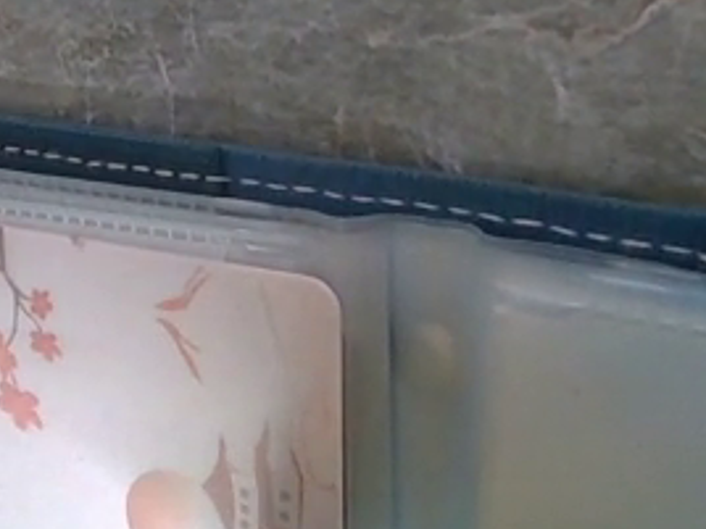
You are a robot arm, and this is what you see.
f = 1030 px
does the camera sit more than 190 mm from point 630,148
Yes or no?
No.
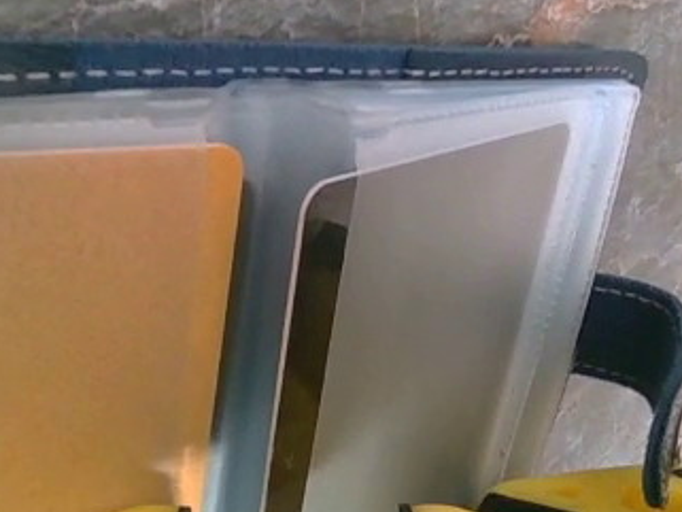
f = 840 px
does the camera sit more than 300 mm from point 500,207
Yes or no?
No.
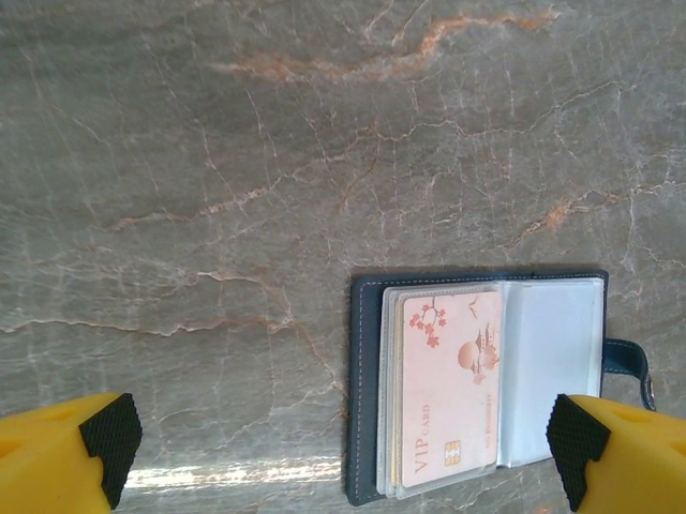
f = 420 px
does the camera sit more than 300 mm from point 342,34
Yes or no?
No.
